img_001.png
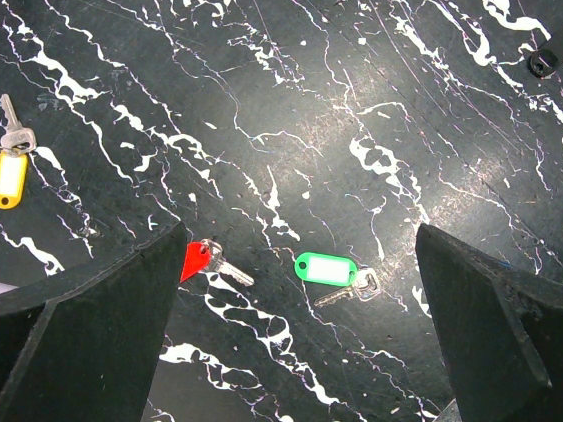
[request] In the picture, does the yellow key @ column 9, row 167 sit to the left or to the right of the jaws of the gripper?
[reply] left
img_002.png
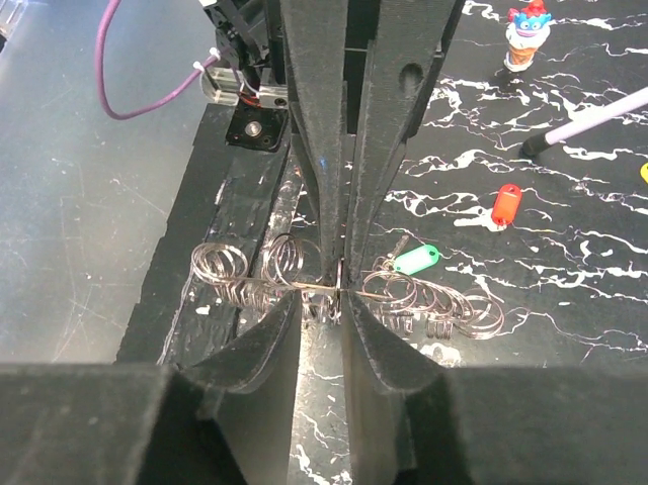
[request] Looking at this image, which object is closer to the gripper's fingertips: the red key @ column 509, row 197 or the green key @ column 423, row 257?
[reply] the green key
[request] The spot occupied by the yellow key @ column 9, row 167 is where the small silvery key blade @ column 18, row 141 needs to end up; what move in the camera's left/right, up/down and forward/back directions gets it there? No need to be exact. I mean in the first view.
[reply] left by 0.01 m, down by 0.02 m, back by 0.00 m
